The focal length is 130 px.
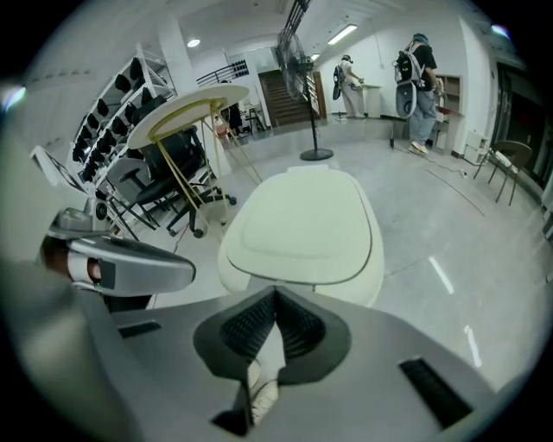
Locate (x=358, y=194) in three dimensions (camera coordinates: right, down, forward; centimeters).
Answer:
(12.5, -4.3, 18.5)

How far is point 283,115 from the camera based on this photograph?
2.970 metres

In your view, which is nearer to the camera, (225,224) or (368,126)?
(225,224)

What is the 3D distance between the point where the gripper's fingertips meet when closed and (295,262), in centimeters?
3.4

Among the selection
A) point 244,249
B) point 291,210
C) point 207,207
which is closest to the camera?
point 244,249

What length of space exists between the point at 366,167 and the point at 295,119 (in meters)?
3.024

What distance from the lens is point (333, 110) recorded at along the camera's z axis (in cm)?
382.0

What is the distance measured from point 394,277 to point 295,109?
422.5 cm

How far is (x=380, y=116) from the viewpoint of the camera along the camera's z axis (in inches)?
80.98

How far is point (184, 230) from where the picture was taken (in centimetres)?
100.3

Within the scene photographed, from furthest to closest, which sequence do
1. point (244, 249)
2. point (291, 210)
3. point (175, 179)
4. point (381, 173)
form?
point (381, 173)
point (175, 179)
point (291, 210)
point (244, 249)

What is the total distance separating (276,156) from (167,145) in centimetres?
139.7

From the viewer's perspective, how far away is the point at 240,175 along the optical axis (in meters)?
1.611

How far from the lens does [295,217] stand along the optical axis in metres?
0.176

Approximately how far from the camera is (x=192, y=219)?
2.927ft

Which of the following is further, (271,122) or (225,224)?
(271,122)

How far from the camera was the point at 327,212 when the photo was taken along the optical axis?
170 millimetres

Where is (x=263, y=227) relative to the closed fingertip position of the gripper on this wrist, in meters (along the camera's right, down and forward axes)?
(-0.015, -0.045, 0.069)

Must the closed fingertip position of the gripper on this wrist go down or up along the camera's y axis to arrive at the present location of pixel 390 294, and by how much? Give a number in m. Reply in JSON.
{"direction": "down", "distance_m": 0.227}

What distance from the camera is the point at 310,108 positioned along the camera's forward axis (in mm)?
1111

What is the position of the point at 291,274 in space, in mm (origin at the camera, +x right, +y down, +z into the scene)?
(12, 51, 121)

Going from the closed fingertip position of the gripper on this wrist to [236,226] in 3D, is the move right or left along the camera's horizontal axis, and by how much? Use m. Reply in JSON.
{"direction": "left", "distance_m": 0.058}

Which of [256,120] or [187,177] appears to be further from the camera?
[256,120]

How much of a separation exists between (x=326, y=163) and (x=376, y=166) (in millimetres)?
510

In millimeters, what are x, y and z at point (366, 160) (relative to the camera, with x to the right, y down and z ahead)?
(944, -663, 1167)

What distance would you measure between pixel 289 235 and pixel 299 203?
2.47 inches

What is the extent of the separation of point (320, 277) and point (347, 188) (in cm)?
15.9
